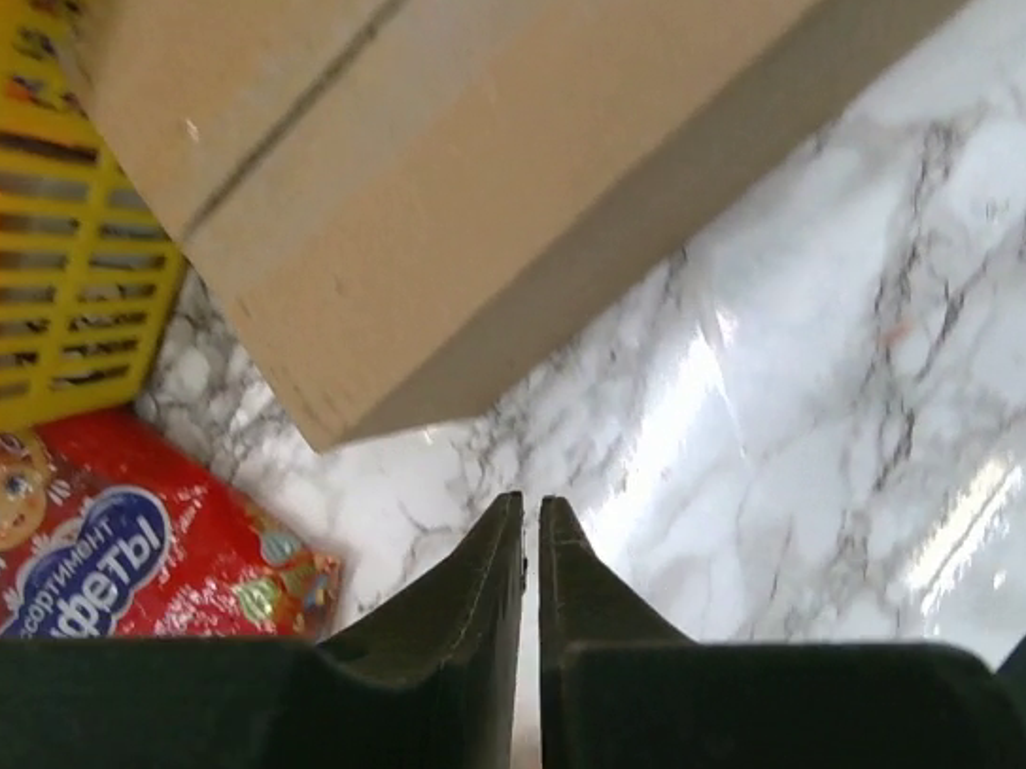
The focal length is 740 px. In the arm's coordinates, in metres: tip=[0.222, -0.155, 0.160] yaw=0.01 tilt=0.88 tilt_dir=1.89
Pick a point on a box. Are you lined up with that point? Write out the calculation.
Box: at (416, 161)
Spot straight below the gripper: (681, 448)
Gap right in the image ~ -0.049 m
Gap up in the image ~ 0.084 m
Image right, in the arm's axes = (cos(yaw), sin(yaw)) = (cos(0.01), sin(0.01)) = (1.000, 0.010)
Image up, in the arm's axes = (-sin(yaw), cos(yaw)) = (-0.010, 1.000)
Move = gap right * image right + gap up * image up = -0.049 * (1.000, 0.010) + 0.084 * (-0.010, 1.000) = (-0.050, 0.084) m
Goal = tip + move = (0.222, -0.155) + (-0.050, 0.084) = (0.172, -0.071) m
Length of the move = sqrt((-0.050)**2 + 0.084**2) = 0.098 m
Lined up (within 0.02 m)? 0.098 >= 0.02, so no
